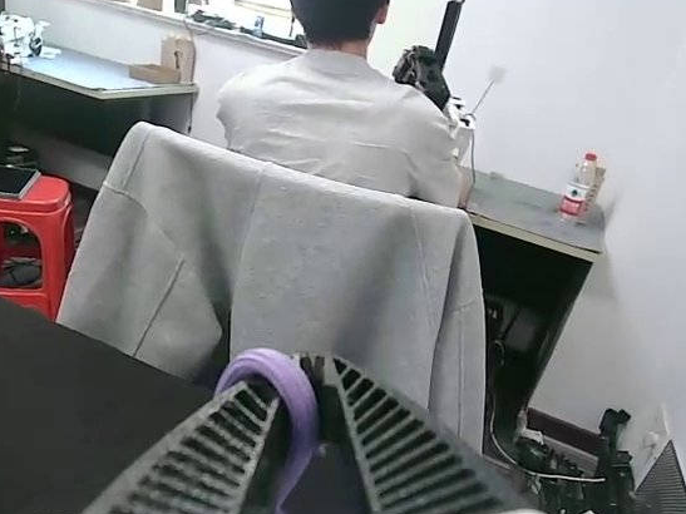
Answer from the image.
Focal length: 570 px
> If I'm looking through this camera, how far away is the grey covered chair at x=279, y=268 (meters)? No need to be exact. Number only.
0.7
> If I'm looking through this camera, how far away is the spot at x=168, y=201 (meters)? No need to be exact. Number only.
0.8
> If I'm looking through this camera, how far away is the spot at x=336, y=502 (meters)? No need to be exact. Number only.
0.5
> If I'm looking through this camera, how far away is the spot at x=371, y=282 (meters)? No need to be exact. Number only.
0.7
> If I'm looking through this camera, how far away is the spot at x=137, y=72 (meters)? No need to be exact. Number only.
2.4
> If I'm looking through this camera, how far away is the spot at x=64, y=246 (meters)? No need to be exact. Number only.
1.8
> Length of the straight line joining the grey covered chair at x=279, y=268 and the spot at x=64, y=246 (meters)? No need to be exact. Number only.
1.3
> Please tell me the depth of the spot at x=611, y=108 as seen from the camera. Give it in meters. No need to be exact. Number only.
1.7
